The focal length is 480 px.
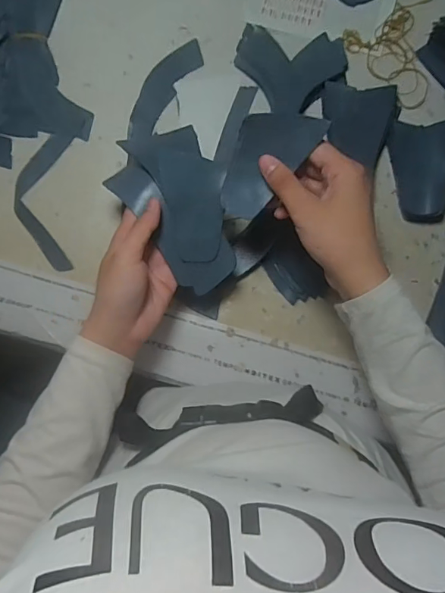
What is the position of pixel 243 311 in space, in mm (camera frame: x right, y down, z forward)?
(21, 15, 465)

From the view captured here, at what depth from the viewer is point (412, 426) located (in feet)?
1.078

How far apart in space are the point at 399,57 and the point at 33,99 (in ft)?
1.224

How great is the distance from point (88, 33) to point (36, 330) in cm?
30.4

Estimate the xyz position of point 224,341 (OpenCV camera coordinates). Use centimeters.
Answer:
(0.1, 4.4, 46.0)

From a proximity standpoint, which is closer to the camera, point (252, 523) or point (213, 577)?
point (213, 577)

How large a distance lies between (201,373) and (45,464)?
0.168 meters

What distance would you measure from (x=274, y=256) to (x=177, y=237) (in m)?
0.117

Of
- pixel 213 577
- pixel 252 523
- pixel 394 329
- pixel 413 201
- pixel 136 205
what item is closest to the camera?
pixel 213 577

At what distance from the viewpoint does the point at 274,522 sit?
0.185m

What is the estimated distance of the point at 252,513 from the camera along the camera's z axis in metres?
0.187

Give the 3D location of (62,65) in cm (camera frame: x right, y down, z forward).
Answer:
(-16.1, -23.3, 47.8)

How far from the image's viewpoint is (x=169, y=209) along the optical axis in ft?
1.248

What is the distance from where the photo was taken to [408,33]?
1.603 feet

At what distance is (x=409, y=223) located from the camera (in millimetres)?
478

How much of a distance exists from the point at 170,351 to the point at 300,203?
8.08 inches

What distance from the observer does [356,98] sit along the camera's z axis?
0.466 meters

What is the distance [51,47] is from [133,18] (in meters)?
0.089

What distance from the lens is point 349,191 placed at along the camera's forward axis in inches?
12.70

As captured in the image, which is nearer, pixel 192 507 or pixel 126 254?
pixel 192 507

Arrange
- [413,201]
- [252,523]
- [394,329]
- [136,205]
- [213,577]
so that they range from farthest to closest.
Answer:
1. [413,201]
2. [136,205]
3. [394,329]
4. [252,523]
5. [213,577]

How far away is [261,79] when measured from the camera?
1.566 feet

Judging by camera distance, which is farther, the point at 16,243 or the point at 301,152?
the point at 16,243
